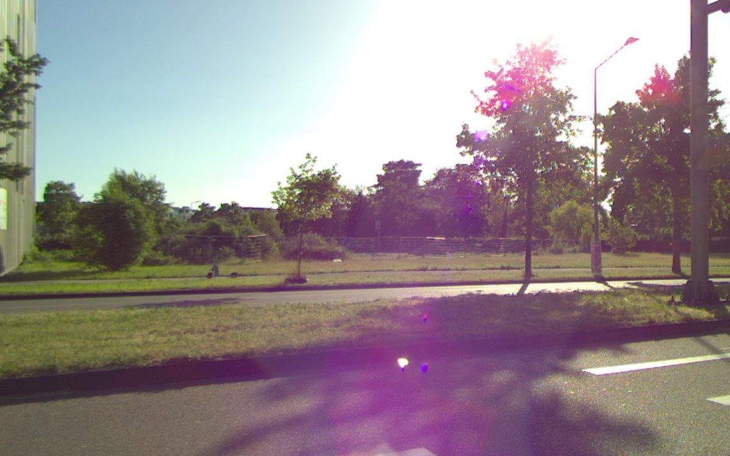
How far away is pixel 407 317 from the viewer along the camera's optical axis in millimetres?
8924

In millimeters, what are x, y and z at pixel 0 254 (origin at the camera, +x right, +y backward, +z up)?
(-14986, -28709, -1060)

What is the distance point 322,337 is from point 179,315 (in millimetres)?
3014

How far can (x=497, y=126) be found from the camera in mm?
24992

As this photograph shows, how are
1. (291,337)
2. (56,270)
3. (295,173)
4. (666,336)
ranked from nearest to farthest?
(291,337) → (666,336) → (295,173) → (56,270)

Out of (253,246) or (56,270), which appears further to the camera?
(253,246)

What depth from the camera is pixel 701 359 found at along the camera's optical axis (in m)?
6.90

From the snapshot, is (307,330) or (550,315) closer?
(307,330)

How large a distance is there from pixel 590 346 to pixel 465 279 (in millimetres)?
16050

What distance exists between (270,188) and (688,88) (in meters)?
15.1

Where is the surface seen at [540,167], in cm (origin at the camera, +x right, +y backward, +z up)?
(764, -2642, 253)

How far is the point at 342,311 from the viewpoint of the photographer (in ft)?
31.8

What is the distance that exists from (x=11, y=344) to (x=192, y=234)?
1663 inches

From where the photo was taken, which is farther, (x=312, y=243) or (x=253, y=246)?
(x=312, y=243)

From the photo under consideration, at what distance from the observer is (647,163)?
1154 inches

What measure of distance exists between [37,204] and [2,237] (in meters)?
23.5

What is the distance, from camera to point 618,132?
95.5 ft

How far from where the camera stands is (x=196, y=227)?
51047 mm

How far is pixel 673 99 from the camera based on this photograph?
92.7ft

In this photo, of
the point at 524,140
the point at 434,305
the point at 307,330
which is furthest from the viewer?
the point at 524,140

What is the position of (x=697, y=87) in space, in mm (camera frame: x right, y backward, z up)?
(6418, -11274, 2614)

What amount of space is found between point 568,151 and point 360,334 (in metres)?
20.3

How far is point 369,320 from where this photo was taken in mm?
8686
